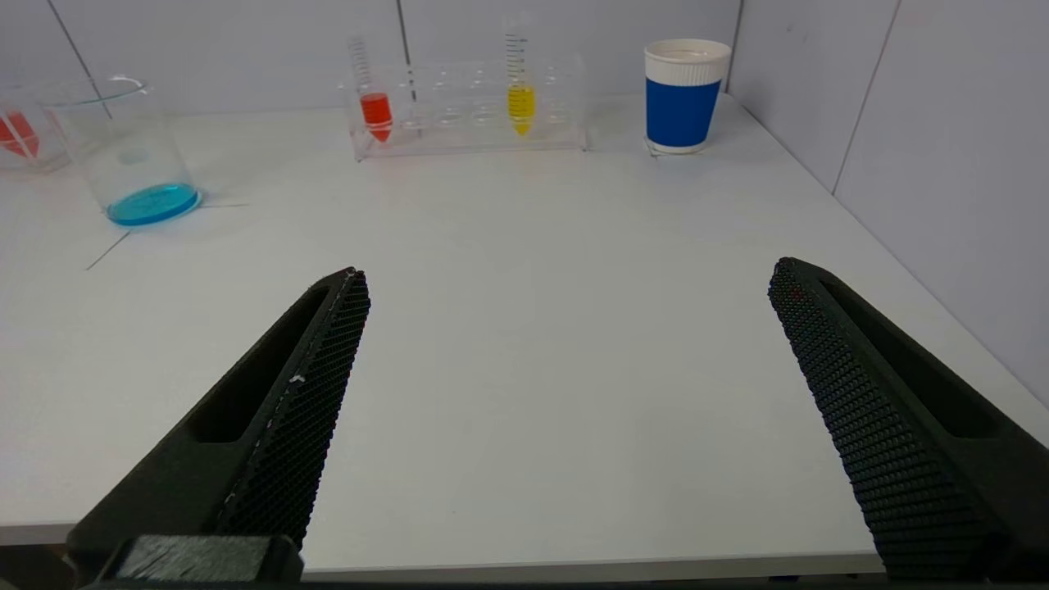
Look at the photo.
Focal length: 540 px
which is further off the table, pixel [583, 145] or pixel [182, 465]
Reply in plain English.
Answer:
It's pixel [182, 465].
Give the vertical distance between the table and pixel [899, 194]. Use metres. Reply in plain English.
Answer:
It's 0.036 m up.
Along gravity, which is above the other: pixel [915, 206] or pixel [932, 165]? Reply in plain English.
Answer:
It's pixel [932, 165].
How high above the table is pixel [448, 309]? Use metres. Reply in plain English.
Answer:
Its height is 0.000 m.
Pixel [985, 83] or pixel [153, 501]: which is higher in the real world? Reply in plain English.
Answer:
It's pixel [153, 501].
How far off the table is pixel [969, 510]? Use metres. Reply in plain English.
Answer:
Its height is 0.149 m.
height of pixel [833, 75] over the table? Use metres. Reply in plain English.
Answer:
It's 0.081 m up.
